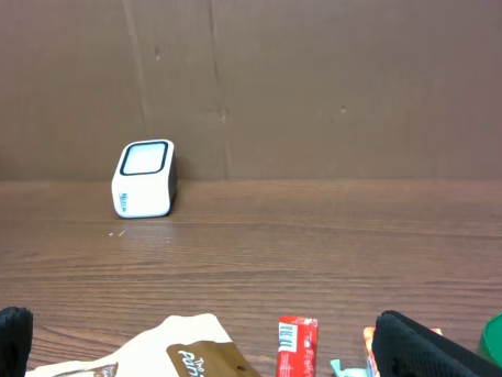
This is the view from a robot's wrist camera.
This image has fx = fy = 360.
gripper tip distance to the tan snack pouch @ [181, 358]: 8 inches
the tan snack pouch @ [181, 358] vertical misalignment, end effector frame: down: 6 inches
